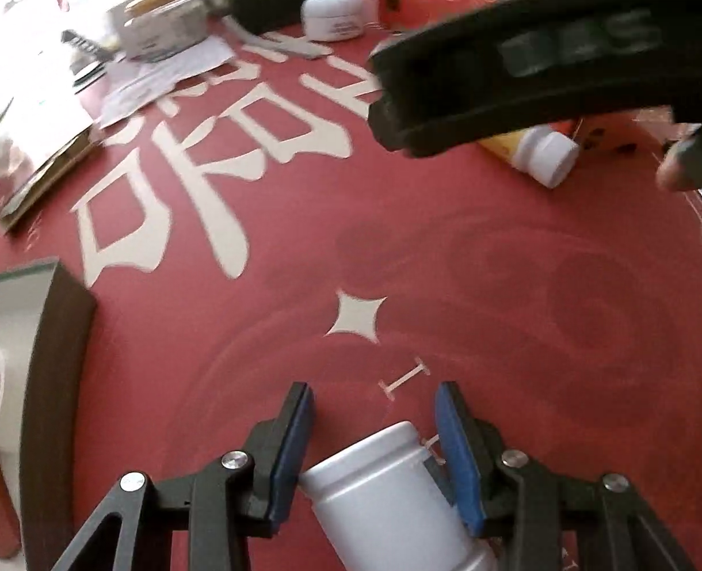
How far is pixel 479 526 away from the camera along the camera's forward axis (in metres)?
0.06

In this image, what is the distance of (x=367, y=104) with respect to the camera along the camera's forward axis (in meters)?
0.22

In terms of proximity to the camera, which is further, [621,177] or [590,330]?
[621,177]

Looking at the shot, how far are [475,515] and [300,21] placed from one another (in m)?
0.46

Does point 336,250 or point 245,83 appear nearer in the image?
point 336,250

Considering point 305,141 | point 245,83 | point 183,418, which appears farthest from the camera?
point 245,83

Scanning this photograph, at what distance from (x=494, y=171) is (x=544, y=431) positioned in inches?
5.33

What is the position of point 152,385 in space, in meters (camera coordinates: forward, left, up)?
(0.127, 0.083, -0.040)

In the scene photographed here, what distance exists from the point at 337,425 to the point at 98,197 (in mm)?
219

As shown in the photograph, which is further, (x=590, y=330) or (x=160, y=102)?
(x=160, y=102)

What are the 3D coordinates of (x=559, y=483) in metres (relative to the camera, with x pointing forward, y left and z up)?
(0.065, -0.050, -0.048)

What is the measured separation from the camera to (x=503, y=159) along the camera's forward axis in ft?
0.60

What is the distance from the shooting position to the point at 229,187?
18.1 cm

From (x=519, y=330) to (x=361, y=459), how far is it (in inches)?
3.28

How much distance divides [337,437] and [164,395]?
0.07 metres

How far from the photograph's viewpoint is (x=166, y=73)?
28.5 centimetres

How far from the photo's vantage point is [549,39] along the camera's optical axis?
1.43 inches

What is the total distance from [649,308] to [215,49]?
17.32 inches

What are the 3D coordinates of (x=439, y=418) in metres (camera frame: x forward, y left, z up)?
(0.108, -0.029, -0.043)

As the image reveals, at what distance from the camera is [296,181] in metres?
0.18

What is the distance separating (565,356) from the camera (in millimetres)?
122

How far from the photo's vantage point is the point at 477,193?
167mm

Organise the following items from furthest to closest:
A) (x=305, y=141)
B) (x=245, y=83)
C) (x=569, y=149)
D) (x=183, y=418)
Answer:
(x=245, y=83) → (x=305, y=141) → (x=569, y=149) → (x=183, y=418)
